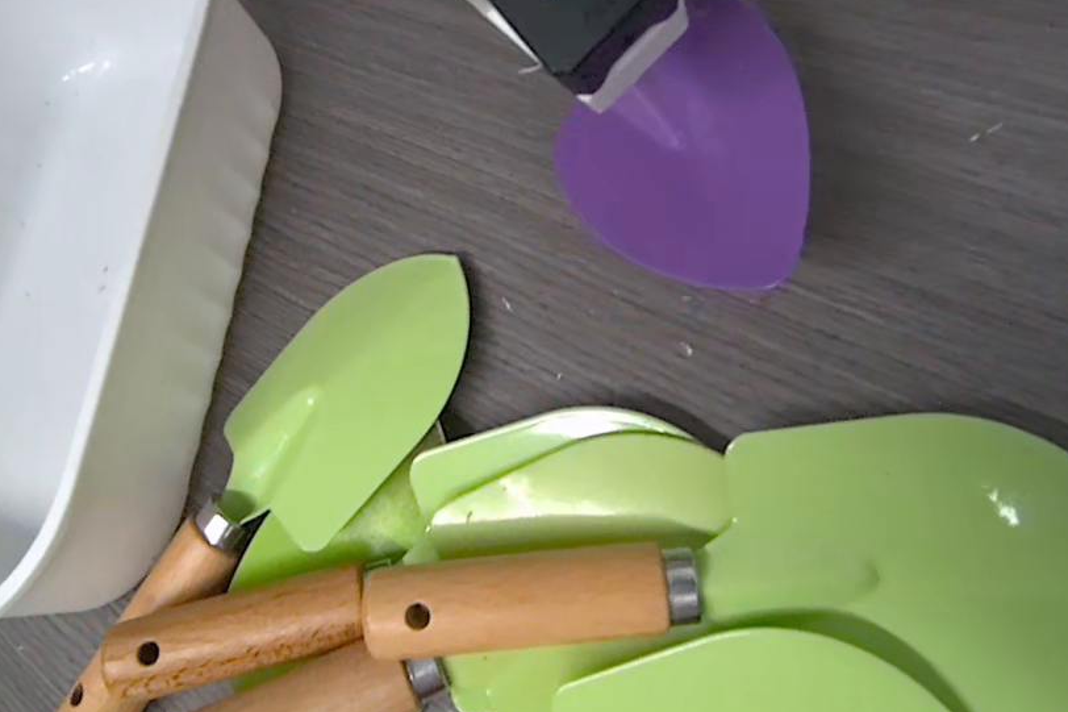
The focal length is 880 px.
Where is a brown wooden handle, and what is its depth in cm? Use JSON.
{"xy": [570, 595], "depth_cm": 22.4}
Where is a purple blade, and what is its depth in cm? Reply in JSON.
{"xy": [684, 167], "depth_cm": 21.8}
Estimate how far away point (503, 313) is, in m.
0.290
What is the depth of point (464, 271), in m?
0.300
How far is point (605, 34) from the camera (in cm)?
17.9
